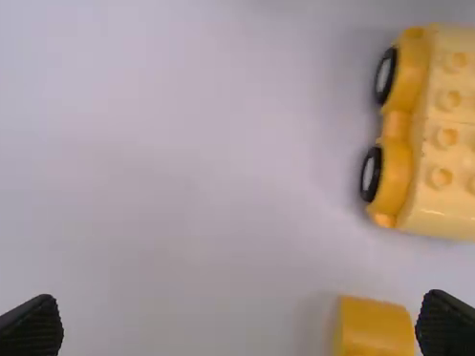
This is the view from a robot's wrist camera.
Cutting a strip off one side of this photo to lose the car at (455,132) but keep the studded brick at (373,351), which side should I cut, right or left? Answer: right
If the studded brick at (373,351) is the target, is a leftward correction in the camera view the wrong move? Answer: yes
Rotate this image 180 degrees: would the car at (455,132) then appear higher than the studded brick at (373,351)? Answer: no
